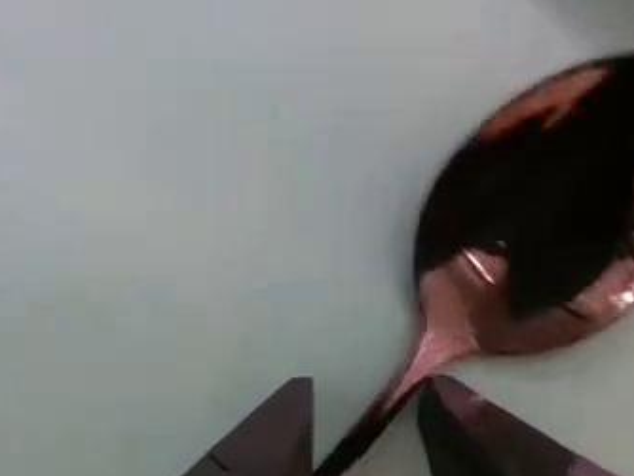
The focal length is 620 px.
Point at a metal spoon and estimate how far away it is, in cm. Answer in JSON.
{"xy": [578, 184], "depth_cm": 9.8}
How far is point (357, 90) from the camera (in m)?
0.109
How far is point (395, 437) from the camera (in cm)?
10.8
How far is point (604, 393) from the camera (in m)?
0.108
